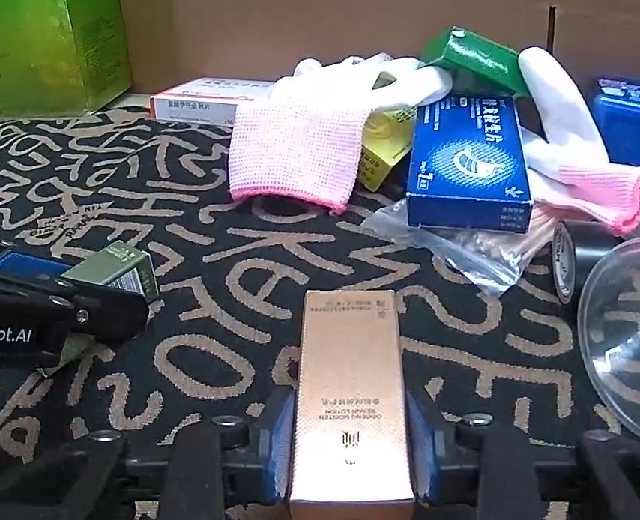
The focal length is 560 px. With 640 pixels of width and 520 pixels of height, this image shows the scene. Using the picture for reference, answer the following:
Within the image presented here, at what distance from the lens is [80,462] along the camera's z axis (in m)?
0.082

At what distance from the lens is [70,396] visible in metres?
0.186

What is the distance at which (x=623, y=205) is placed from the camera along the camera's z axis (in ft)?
0.718

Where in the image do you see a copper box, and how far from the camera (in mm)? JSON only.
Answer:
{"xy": [351, 399], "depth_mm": 133}

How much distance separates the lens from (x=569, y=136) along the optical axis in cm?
27.8

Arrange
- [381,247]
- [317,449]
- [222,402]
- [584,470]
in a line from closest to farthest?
[584,470] → [317,449] → [222,402] → [381,247]

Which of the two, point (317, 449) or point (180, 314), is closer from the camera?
point (317, 449)

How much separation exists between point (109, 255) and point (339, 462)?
14.0 cm

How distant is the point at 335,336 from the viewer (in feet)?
0.490

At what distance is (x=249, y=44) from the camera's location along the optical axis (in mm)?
408

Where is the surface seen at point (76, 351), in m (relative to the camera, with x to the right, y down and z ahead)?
(-0.091, 0.034, 0.194)

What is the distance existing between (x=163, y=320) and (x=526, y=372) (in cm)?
14.1

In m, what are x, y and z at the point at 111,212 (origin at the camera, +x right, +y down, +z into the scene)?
(-0.116, -0.026, 0.294)

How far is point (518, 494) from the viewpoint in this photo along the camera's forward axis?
7.0 centimetres

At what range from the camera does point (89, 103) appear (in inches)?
16.89

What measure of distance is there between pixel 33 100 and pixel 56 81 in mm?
39

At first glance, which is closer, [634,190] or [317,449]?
[317,449]

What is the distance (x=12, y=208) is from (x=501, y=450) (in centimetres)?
31.9
